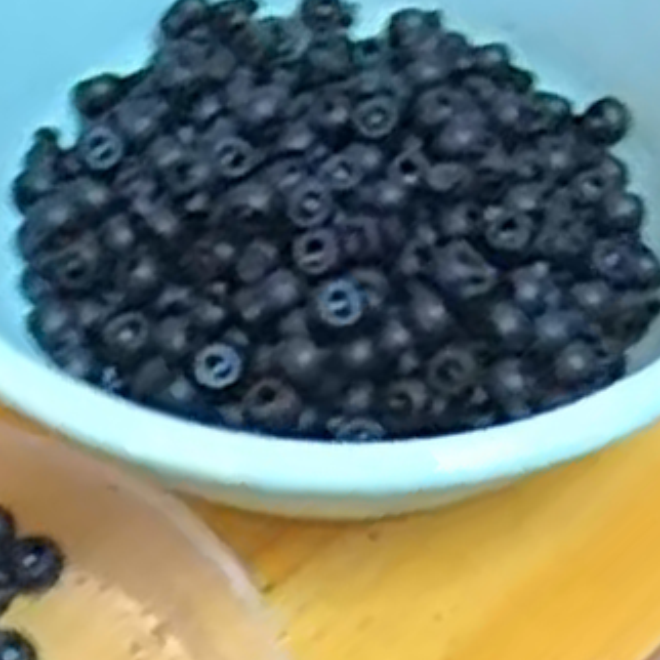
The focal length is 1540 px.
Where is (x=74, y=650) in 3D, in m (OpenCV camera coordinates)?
(-0.077, 0.097, 0.460)

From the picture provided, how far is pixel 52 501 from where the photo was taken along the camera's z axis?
18.64 inches

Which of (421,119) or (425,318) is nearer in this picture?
(425,318)

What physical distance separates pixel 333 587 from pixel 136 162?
16.9cm

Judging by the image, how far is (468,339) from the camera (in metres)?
0.482

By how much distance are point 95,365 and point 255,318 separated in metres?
0.055

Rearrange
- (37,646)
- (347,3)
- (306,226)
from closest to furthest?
(37,646)
(306,226)
(347,3)

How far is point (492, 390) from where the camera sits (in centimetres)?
47.7

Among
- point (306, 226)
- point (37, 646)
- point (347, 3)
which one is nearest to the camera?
point (37, 646)

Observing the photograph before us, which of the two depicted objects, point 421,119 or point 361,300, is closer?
point 361,300

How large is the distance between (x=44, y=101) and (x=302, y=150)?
4.04 inches

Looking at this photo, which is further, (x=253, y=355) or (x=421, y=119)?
(x=421, y=119)

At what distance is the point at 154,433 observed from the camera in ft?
1.302

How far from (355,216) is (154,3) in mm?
134

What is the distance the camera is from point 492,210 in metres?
0.514

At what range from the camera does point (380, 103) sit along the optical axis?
0.543m

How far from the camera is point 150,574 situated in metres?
0.470

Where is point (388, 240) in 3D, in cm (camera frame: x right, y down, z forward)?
(1.9, -2.9, 49.7)

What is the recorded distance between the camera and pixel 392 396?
481mm

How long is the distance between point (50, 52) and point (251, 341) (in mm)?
149

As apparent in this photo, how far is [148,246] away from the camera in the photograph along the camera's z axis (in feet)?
1.705

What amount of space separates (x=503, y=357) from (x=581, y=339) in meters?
0.034

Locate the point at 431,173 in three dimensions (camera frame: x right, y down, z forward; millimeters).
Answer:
(34, -53, 524)
